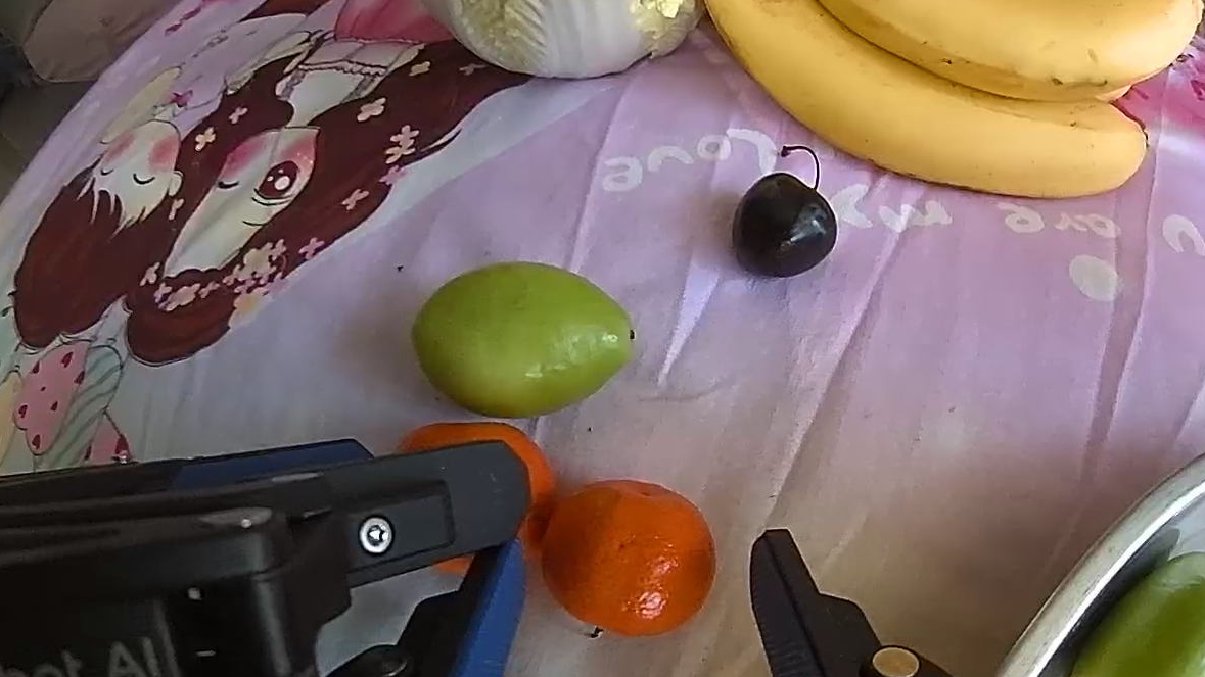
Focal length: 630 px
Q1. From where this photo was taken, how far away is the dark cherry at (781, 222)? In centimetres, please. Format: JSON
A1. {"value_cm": 16}

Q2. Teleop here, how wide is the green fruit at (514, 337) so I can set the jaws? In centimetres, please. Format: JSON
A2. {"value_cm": 5}

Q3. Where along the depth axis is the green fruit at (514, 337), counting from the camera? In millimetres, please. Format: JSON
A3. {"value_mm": 141}

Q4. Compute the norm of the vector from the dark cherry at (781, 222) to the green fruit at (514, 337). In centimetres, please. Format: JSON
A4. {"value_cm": 8}

